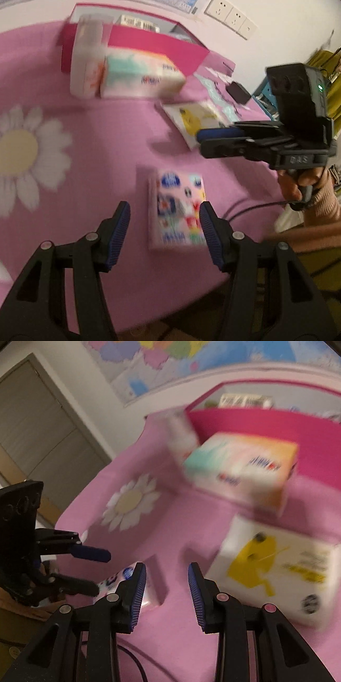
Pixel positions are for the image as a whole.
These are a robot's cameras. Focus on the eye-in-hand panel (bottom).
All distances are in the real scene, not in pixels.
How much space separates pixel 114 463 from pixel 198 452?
15.36 inches

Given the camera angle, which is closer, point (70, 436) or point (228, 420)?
point (228, 420)

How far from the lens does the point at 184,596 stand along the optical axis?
141 millimetres

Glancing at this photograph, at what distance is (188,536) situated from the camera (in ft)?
0.612

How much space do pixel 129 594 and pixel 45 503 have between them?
148.8 cm

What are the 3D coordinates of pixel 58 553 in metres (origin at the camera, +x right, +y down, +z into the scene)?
(-0.148, 0.052, 0.173)

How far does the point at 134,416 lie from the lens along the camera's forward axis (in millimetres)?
709

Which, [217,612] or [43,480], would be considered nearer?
[217,612]

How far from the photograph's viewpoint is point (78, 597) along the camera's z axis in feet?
0.632

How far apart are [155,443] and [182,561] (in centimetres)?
37.6

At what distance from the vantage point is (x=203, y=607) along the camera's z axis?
0.226ft

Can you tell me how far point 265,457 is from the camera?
0.448ft

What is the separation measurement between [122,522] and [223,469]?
184 mm

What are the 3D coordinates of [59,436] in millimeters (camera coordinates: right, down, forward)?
(-932, -672, 1037)

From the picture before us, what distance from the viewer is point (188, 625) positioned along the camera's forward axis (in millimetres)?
119

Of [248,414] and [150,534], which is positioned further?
[150,534]

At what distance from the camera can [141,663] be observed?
0.104 metres
